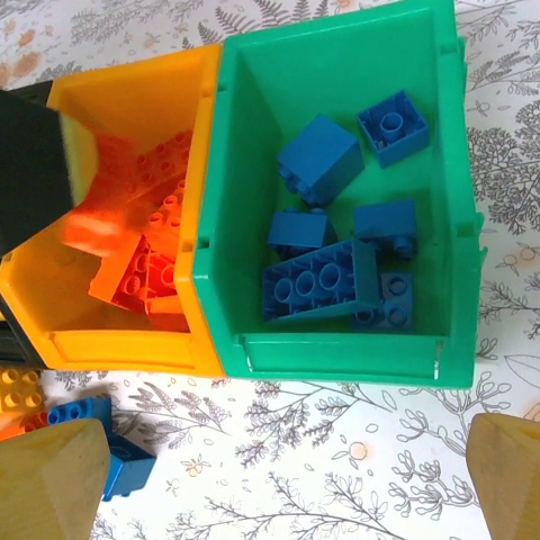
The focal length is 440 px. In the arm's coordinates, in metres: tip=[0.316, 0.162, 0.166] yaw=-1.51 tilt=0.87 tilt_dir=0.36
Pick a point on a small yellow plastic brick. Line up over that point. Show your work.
Small yellow plastic brick: pixel (5, 394)
Going straight down, the gripper lands at: (382, 439)
Error right in the picture: about -0.232 m
Error up in the picture: about 0.031 m
Picture right, in the arm's axes = (cos(yaw), sin(yaw)) = (cos(-1.51), sin(-1.51)) = (0.061, -0.998)
Picture up, in the arm's axes = (-sin(yaw), cos(yaw)) = (0.998, 0.061)
Move = error right * picture right + error up * picture up = -0.232 * (0.061, -0.998) + 0.031 * (0.998, 0.061) = (0.017, 0.233) m
Target = tip + move = (0.316, 0.162) + (0.017, 0.233) = (0.333, 0.395) m
Length of the move = sqrt(0.017^2 + 0.233^2) = 0.234 m
Lined up to begin with (within 0.02 m)? 0.234 >= 0.02, so no
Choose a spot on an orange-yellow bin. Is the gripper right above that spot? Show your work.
Orange-yellow bin: pixel (145, 101)
Going straight down, the gripper lands at: (382, 439)
Error right in the picture: about -0.120 m
Error up in the picture: about 0.205 m
Picture right, in the arm's axes = (cos(yaw), sin(yaw)) = (cos(-1.51), sin(-1.51)) = (0.061, -0.998)
Picture up, in the arm's axes = (-sin(yaw), cos(yaw)) = (0.998, 0.061)
Move = error right * picture right + error up * picture up = -0.120 * (0.061, -0.998) + 0.205 * (0.998, 0.061) = (0.197, 0.132) m
Target = tip + move = (0.316, 0.162) + (0.197, 0.132) = (0.513, 0.294) m
Length of the move = sqrt(0.197^2 + 0.132^2) = 0.237 m
Lined up (within 0.02 m)? 0.237 >= 0.02, so no
